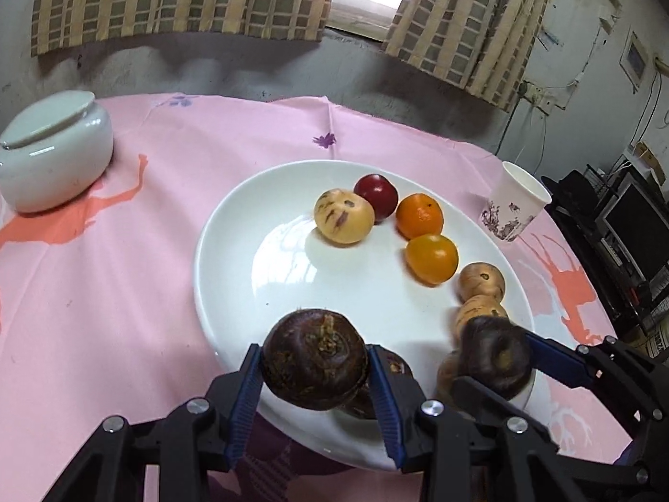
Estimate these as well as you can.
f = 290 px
**Question:** How far does the camera sit from the red plum @ column 376, row 195? Give it in millimeters.
**Answer:** From the lens, the red plum @ column 376, row 195 is about 234 mm away.

**Question:** What's the distance from my viewpoint to the pale streaked fruit @ column 342, row 217? Give it in millimeters.
**Answer:** The camera sees the pale streaked fruit @ column 342, row 217 at a depth of 205 mm.

**Question:** Determine the distance from the dark brown fruit @ column 314, row 358 to the white plate @ column 246, row 279. Give it in millimeters.
**Answer:** The segment joining the dark brown fruit @ column 314, row 358 and the white plate @ column 246, row 279 has a length of 97 mm.

**Question:** Let me know whether the dark brown fruit @ column 314, row 358 exceeds 70 mm in width. Reply YES or NO.
**Answer:** NO

**Question:** Say how far the paper cup @ column 512, row 202 is from the pale streaked fruit @ column 342, row 217. Give it in millimeters.
**Answer:** Measured in 3D, the distance from the paper cup @ column 512, row 202 to the pale streaked fruit @ column 342, row 217 is 204 mm.

